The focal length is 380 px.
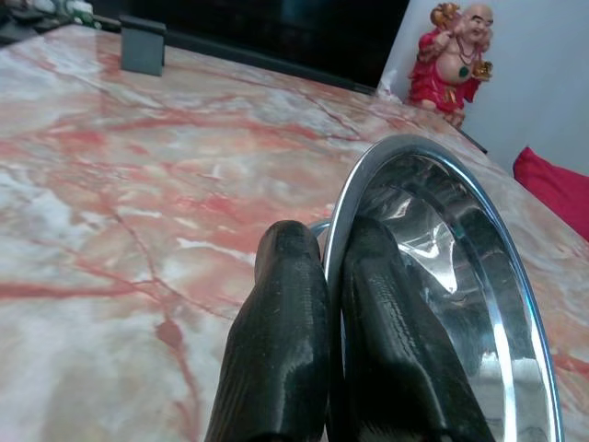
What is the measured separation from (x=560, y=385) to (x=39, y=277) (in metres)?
0.40

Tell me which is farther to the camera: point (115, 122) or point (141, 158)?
point (115, 122)

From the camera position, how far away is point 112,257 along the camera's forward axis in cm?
28.0

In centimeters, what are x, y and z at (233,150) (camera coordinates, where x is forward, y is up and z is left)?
(47.9, 8.7, 8.0)

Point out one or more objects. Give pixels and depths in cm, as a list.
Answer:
- tilted bowl (443, 267): 17.8 cm

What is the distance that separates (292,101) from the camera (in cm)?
72.0

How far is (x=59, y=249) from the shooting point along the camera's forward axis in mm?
274

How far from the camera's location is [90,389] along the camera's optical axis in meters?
0.20

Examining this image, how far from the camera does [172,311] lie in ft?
0.84

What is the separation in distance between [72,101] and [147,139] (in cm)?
13.0

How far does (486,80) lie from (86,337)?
1657 millimetres

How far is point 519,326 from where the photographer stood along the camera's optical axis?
0.18 meters

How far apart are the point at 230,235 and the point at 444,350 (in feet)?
0.95

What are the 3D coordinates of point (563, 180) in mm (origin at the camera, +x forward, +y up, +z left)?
(1016, 102, -739)

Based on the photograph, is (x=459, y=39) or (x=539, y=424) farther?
(x=459, y=39)

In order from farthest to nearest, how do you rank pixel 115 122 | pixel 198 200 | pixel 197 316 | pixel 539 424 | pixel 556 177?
pixel 556 177, pixel 115 122, pixel 198 200, pixel 197 316, pixel 539 424

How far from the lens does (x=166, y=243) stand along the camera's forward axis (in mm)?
307

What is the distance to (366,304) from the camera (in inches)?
2.59
